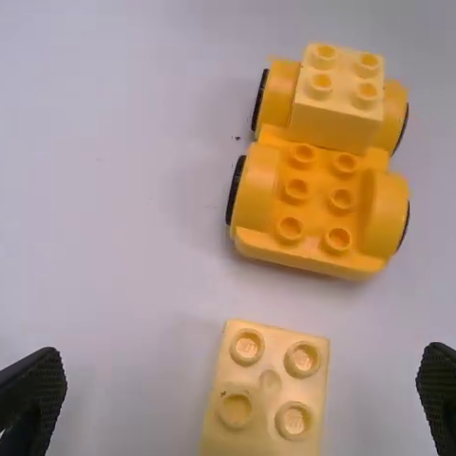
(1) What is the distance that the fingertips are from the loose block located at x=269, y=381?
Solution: Straight-line range from the fingertips to the loose block located at x=269, y=381: 14 millimetres.
